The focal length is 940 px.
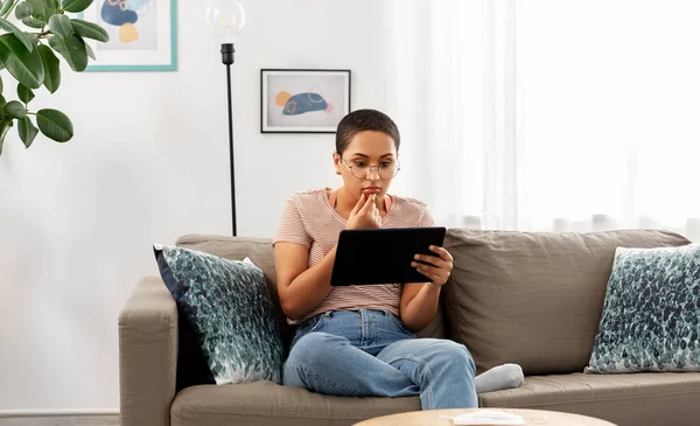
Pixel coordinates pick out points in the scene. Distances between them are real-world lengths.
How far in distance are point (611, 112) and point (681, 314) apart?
119 centimetres

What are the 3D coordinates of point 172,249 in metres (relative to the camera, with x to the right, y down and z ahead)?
(-0.47, 0.10, 2.47)

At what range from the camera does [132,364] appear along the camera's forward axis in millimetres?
2205

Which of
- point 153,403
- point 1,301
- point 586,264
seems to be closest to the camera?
point 153,403

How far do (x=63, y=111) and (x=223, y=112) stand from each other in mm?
599

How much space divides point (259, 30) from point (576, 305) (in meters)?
1.62

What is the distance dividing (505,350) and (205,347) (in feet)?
2.97

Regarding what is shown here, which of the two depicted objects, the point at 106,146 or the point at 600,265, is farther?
the point at 106,146

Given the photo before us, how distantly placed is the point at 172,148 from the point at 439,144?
1.02 meters

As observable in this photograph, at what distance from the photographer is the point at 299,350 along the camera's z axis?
2.31 metres

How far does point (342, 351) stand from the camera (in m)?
2.26

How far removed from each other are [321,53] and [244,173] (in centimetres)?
55

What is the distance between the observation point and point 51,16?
9.40 feet

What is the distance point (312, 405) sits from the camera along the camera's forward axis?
2234 millimetres

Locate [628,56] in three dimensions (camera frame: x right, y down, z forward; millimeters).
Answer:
(1073, -603, 3633)

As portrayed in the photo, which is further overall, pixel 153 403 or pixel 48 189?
pixel 48 189

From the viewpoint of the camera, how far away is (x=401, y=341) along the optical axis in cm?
243

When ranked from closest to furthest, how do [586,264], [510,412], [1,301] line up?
1. [510,412]
2. [586,264]
3. [1,301]

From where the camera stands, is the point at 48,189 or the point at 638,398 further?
the point at 48,189

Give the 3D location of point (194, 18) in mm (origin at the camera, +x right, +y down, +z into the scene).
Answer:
(-592, -741, 3582)

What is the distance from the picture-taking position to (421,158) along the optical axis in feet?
11.9

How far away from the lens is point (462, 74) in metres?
3.61

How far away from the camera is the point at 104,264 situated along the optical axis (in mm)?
3592
